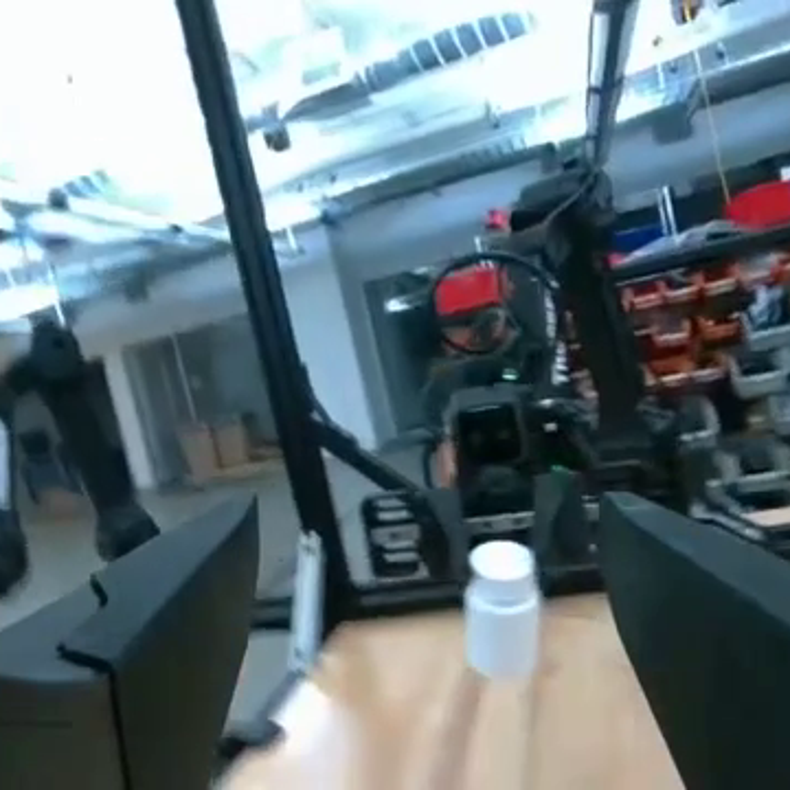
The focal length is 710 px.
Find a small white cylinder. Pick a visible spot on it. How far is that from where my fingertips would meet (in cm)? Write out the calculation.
Where the fingertips would meet: pixel (424, 520), depth ≈ 10.9 cm
Small white cylinder: pixel (501, 593), depth ≈ 37.6 cm
Forward = object depth − fingertip depth = 37.6 − 10.9 = 26.7 cm
Right of the fingertips ≈ 6.7 cm
Down from the fingertips ≈ 8.5 cm
Distance = √(forward² + right² + down²) = √(26.7² + 6.7² + 8.5²) = 28.8 cm
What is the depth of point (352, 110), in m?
4.549
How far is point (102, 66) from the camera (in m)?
3.974
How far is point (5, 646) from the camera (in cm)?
6.1
